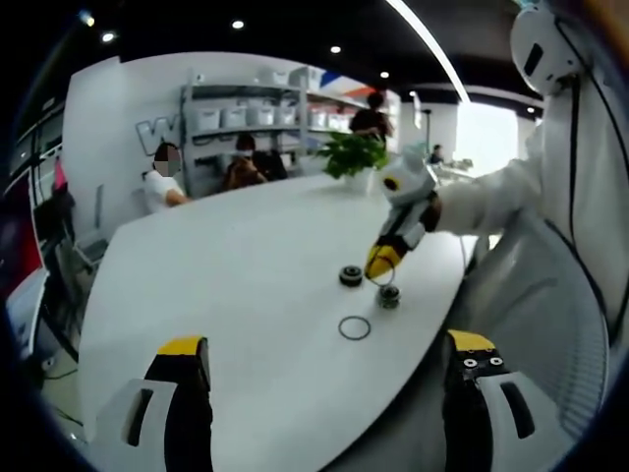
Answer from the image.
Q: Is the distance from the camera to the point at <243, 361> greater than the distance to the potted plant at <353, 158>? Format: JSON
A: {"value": false}
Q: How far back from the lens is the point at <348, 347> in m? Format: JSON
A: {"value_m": 0.24}
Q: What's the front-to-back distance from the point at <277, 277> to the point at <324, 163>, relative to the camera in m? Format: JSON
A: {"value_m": 1.07}
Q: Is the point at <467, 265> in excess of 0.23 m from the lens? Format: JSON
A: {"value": true}
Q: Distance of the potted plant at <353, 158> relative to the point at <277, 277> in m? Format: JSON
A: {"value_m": 0.71}
